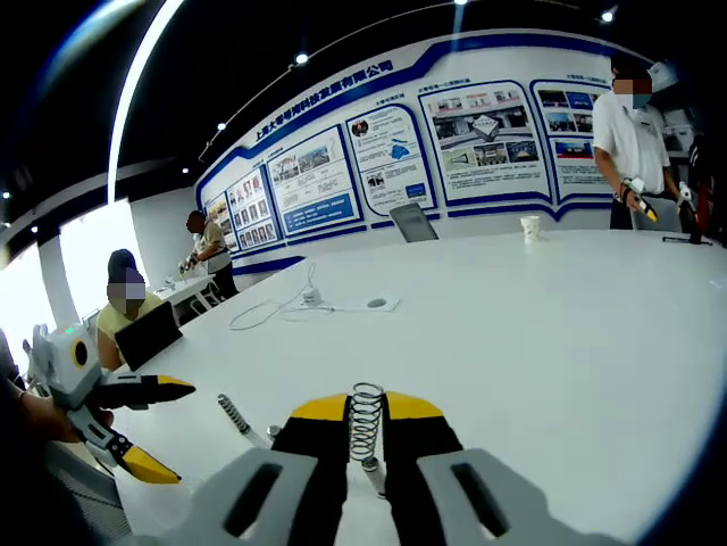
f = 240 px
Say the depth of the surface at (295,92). I'd say 2.048 m.
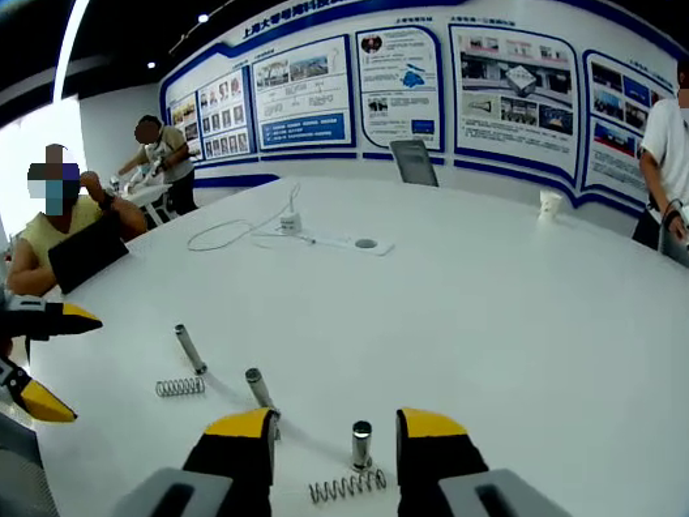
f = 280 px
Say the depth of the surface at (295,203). I'd say 0.796 m.
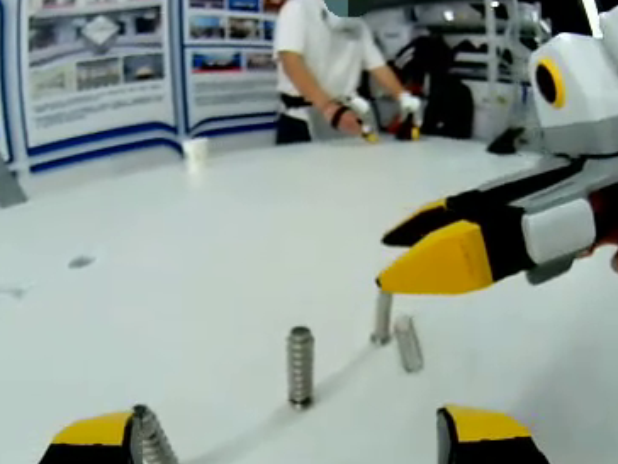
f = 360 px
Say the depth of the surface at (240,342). I'd say 0.272 m.
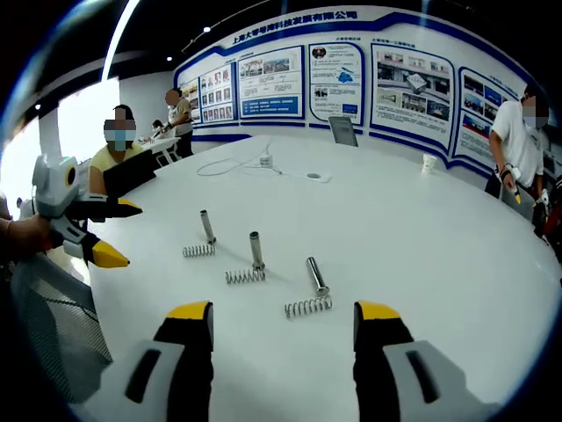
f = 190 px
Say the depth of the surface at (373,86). I'd say 1.452 m.
